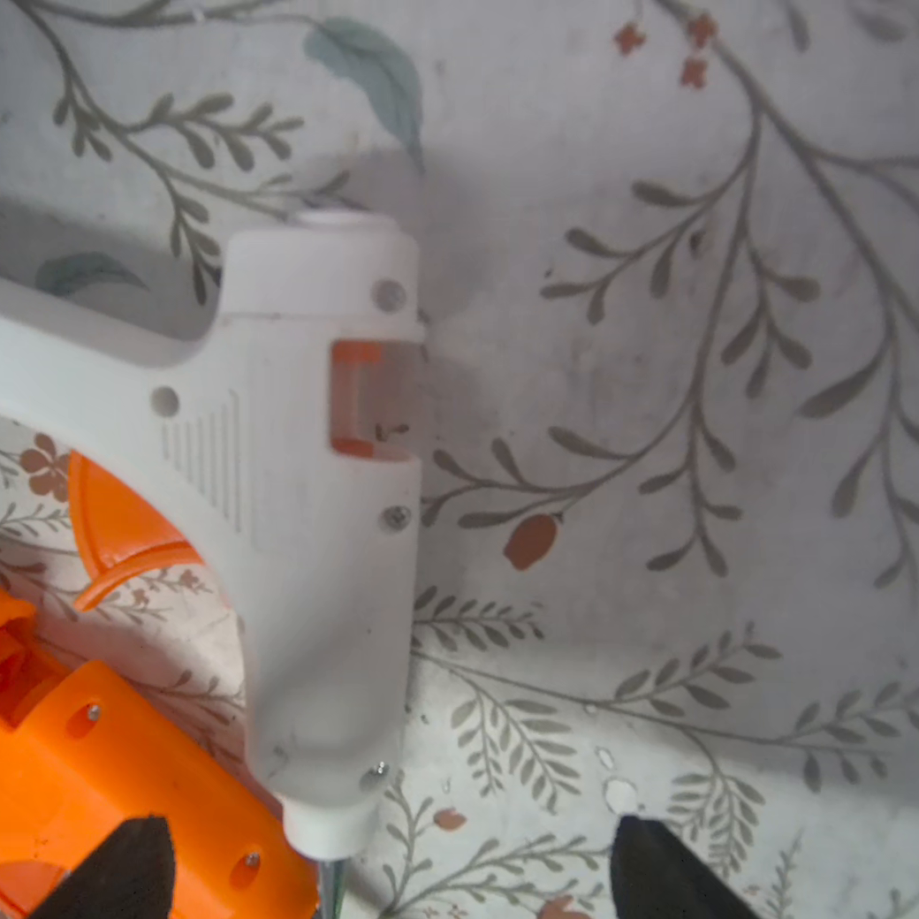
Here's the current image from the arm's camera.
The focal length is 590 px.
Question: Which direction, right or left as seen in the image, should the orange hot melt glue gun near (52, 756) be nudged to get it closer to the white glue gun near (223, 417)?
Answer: Right

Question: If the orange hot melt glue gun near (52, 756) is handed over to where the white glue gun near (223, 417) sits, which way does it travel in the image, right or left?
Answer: Right

